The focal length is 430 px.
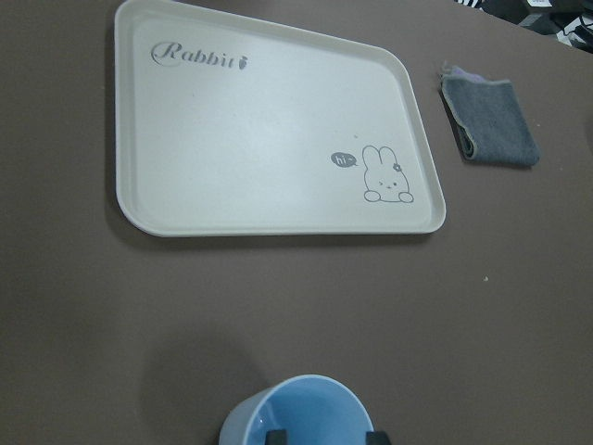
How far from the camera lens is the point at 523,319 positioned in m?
0.441

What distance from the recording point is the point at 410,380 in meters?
0.359

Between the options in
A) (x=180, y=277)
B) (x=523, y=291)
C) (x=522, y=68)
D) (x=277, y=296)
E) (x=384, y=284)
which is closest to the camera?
(x=180, y=277)

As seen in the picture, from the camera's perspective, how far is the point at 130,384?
0.271 metres

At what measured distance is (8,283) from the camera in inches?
10.35

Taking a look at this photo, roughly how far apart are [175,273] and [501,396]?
0.312 meters

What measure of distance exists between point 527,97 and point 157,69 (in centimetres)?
50.4

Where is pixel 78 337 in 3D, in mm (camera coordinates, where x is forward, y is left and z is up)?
(268, 136, -70)

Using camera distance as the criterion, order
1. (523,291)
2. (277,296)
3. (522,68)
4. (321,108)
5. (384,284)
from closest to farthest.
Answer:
1. (277,296)
2. (384,284)
3. (321,108)
4. (523,291)
5. (522,68)

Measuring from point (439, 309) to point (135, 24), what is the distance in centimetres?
36.7

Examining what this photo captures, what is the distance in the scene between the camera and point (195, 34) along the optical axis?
1.282 ft

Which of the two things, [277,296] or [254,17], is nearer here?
[277,296]

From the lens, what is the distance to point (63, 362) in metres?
0.260

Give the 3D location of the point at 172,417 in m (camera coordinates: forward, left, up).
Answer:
(0.275, 0.079, -0.123)

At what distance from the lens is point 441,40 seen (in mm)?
561

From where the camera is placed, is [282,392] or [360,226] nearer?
[282,392]

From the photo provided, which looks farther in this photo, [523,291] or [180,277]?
[523,291]

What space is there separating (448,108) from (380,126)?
12.0 cm

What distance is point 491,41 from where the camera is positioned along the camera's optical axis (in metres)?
0.615

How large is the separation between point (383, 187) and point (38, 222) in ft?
0.960

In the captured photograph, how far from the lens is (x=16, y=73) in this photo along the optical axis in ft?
1.019

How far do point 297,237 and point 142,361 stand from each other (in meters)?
0.152

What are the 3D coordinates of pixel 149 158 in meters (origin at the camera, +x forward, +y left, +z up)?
(0.329, 0.113, 0.050)
